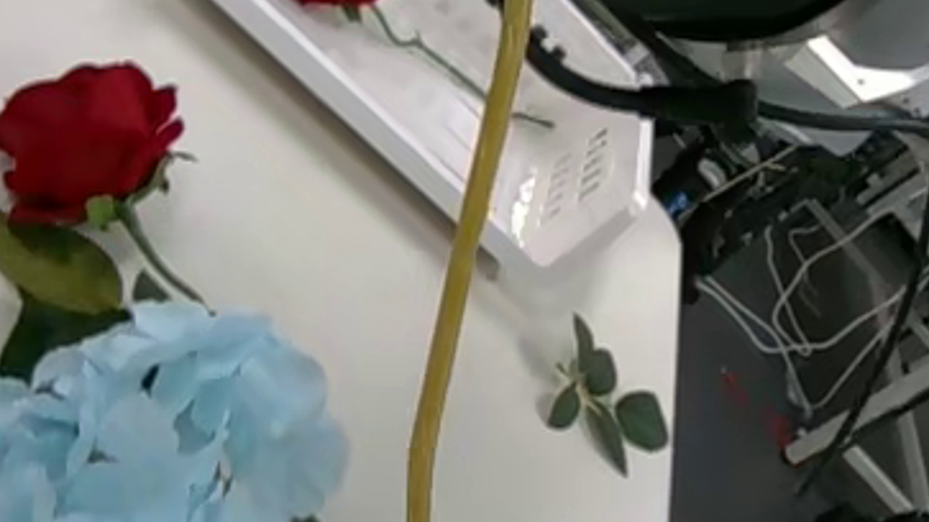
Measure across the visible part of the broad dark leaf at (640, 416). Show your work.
True span ≈ 4.7 cm
Edges: (633, 392), (650, 451)
Span in the image = sqrt((650 - 633)^2 + (451 - 392)^2) = 61 px
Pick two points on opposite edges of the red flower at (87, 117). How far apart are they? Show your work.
True span ≈ 5.8 cm
Edges: (78, 67), (101, 196)
Span in the image = sqrt((101 - 78)^2 + (196 - 67)^2) = 131 px
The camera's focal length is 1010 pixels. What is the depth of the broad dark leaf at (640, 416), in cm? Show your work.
Depth = focal length * true span / span in the image = 1010 * 4.7 / 61 = 77.8 cm
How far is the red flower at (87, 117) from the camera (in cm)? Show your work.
Depth = focal length * true span / span in the image = 1010 * 5.8 / 131 = 44.7 cm
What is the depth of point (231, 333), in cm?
39.4
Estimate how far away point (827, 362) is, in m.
3.584
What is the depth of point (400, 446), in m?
0.560
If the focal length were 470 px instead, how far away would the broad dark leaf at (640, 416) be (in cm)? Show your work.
Depth = focal length * true span / span in the image = 470 * 4.7 / 61 = 36.2 cm
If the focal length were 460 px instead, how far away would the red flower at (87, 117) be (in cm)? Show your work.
Depth = focal length * true span / span in the image = 460 * 5.8 / 131 = 20.4 cm
